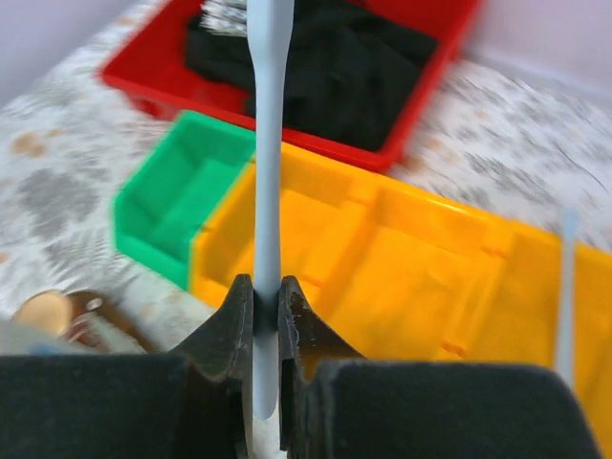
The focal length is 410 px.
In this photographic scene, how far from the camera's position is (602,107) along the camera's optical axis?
491 millimetres

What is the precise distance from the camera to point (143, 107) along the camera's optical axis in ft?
1.906

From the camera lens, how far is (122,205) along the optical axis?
1.438 feet

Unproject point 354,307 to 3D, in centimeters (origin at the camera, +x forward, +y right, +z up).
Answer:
(41.5, 4.7, -7.7)

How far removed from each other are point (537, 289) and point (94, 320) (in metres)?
0.402

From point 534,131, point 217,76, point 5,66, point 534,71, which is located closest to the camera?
point 534,131

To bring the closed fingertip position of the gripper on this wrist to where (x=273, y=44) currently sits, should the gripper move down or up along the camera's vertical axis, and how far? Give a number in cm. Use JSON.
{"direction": "up", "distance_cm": 6.8}

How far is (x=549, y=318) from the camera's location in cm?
38.6

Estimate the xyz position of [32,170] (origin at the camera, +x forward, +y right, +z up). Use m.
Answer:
(0.590, -0.415, 0.090)

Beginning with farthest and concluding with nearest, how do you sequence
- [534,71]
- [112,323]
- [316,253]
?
[534,71] > [112,323] > [316,253]

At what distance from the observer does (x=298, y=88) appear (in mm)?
493

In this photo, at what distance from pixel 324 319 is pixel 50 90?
2.081ft

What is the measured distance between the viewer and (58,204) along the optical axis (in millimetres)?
548

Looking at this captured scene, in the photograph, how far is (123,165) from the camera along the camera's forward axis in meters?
0.563

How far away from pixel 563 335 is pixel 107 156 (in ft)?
1.886

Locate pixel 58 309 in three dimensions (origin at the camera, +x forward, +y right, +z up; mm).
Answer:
(372, -236, -76)

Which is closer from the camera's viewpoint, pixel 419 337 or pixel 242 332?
pixel 242 332

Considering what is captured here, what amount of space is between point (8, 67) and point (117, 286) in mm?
527

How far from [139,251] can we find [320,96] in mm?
266

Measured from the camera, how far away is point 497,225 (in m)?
0.355

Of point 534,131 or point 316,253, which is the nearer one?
point 316,253

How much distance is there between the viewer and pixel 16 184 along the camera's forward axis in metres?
0.582

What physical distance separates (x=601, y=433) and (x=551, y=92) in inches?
15.03

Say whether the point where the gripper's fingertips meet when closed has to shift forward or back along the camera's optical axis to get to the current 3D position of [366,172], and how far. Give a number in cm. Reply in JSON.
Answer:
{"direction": "forward", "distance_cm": 25.1}

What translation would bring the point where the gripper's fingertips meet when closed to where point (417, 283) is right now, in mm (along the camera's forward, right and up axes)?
(270, 122, -33)

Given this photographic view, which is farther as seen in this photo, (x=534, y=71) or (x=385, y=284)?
(x=534, y=71)

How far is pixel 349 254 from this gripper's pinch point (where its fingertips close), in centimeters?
24.8
